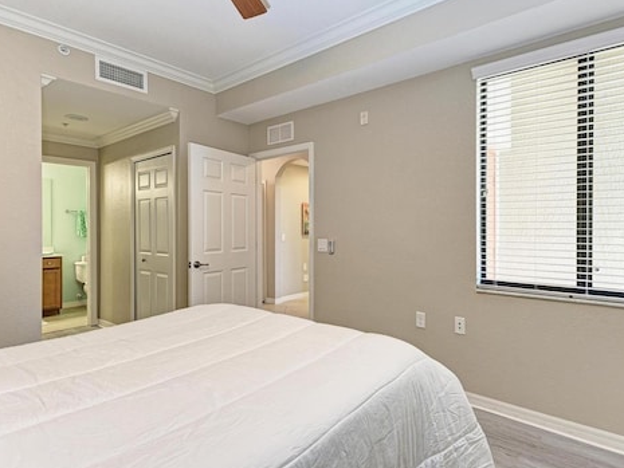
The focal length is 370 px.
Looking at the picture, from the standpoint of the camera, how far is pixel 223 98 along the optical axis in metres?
3.92

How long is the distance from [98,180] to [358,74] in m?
3.97

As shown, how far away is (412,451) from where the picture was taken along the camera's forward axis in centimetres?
124

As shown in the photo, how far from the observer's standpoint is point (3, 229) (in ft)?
9.34

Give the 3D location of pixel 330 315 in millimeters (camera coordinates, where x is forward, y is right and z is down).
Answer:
(3482, 192, 755)

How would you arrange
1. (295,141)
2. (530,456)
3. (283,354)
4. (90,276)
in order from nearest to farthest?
(283,354)
(530,456)
(295,141)
(90,276)

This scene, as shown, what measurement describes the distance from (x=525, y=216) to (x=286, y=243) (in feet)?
14.4

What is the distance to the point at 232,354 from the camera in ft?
5.00

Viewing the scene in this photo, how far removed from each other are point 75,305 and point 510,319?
251 inches

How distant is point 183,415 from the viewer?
1.05m

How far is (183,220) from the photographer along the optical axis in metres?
3.88

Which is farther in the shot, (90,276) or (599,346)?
(90,276)

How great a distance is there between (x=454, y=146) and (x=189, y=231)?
7.92 ft

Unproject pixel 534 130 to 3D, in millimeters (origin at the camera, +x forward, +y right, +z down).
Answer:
(2289, 1458, -675)

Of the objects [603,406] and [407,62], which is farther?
[407,62]

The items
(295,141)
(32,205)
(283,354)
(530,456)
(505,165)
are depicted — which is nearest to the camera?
(283,354)

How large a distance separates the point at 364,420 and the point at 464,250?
1.81 m

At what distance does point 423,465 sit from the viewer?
4.16ft

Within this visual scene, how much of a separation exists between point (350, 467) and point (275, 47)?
305 cm

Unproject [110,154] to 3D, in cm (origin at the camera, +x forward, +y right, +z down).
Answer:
(501, -251, -101)

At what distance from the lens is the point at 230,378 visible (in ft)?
4.16

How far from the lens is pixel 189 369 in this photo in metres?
1.38

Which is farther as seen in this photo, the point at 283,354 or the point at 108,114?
the point at 108,114
